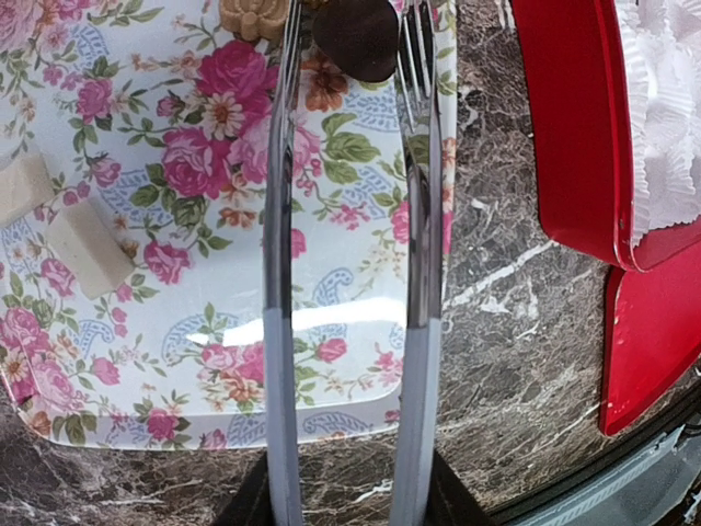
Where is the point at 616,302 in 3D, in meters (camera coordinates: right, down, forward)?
(0.175, 0.024, 0.194)

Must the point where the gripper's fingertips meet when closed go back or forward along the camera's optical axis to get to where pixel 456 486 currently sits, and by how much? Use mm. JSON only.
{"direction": "back", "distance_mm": 24}

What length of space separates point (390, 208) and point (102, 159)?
119 mm

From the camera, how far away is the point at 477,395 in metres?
0.204

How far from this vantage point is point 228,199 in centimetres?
13.9

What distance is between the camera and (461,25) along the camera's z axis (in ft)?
0.454

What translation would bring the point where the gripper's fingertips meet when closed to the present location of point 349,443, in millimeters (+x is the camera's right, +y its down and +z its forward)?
(2, 46, 102)

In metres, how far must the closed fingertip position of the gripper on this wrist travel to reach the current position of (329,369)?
0.080

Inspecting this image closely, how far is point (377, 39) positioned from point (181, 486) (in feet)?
0.797

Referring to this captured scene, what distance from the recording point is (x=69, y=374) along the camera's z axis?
145mm

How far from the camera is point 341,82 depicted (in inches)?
5.27

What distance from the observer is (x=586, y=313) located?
20.6cm

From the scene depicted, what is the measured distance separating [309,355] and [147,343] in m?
0.074

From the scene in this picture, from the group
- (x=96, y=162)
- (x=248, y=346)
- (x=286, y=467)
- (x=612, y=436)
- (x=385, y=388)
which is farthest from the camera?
(x=612, y=436)

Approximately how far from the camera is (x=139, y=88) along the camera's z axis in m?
0.118

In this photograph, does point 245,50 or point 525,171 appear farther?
point 525,171

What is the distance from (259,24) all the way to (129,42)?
0.052m

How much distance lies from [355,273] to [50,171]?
0.449ft

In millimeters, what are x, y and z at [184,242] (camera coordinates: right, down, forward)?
(-62, -9, 140)

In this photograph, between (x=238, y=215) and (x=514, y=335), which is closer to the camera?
(x=238, y=215)

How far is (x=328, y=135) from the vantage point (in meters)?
0.139

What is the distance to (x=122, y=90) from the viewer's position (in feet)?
0.381

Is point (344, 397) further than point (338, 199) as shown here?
Yes

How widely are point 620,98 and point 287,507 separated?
16.3 centimetres

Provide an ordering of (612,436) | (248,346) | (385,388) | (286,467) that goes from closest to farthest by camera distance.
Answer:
(286,467)
(248,346)
(385,388)
(612,436)

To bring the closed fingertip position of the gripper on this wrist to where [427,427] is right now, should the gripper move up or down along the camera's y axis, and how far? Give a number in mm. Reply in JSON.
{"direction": "up", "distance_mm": 24}

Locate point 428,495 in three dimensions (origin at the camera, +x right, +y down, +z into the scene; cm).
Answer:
(2.0, 5.2, 7.2)
